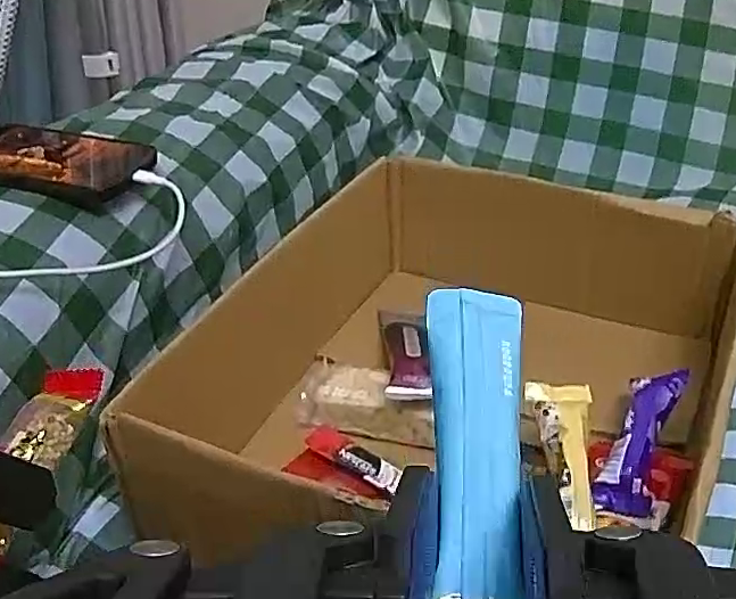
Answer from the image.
Estimate depth: pixel (356, 202). Roughly is fine. Answer in a sentence. The picture puts pixel (356, 202) at a depth of 60 centimetres.
What's the 3D distance pixel (702, 137) to pixel (499, 440)? Roughly is fine. Answer in a sentence. The estimated distance from pixel (499, 440) to pixel (702, 137) is 70 centimetres.
camera to the limp blue sachet at pixel (473, 441) distance pls
Roughly is fine. Answer in a sentence. The picture puts the limp blue sachet at pixel (473, 441) at a depth of 13 centimetres.
how far away is pixel (512, 22) from the camera in this shot
Roughly is fine. Answer in a sentence. Pixel (512, 22) is at a depth of 80 centimetres.
distance the limp blue sachet at pixel (473, 441) and pixel (356, 202)
Roughly is fine. Answer in a sentence. From the limp blue sachet at pixel (473, 441) to pixel (356, 202) it is 48 centimetres.
Please estimate how far pixel (512, 22) lies from pixel (662, 186). Roughly is fine. Answer in a sentence. From pixel (512, 22) to pixel (662, 186) it is 22 centimetres.
